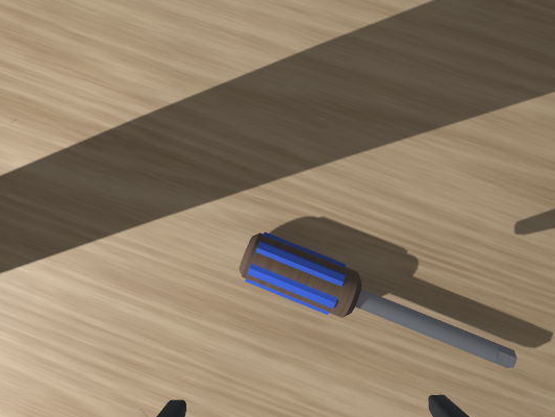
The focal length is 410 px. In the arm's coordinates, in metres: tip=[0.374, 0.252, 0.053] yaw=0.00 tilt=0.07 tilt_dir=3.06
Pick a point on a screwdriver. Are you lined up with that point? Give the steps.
Screwdriver: pixel (345, 293)
Where the gripper would land: (306, 311)
Offset right in the picture ≈ 0.018 m
Offset up in the picture ≈ 0.016 m
Picture right, in the arm's axes = (cos(yaw), sin(yaw)) = (cos(0.00), sin(0.00)) = (1.000, 0.000)
Picture up, in the arm's axes = (-sin(yaw), cos(yaw)) = (0.000, 1.000)
Move = offset right × picture right + offset up × picture up = 0.018 × (1.000, 0.000) + 0.016 × (0.000, 1.000) = (0.018, 0.016) m
New position = tip + move = (0.374, 0.252) + (0.018, 0.016) = (0.392, 0.268) m
Distance to move = √(0.018² + 0.016²) = 0.024 m
Lined up (within 0.02 m)? 0.024 ≥ 0.02, so no
